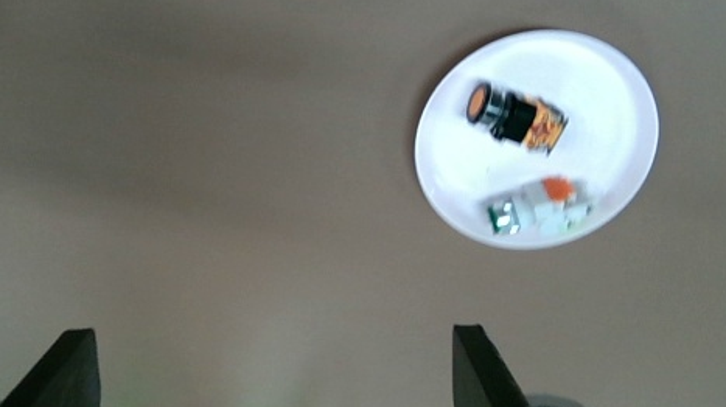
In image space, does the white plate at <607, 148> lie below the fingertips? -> no
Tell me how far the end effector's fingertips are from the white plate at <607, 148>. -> 39.7 centimeters
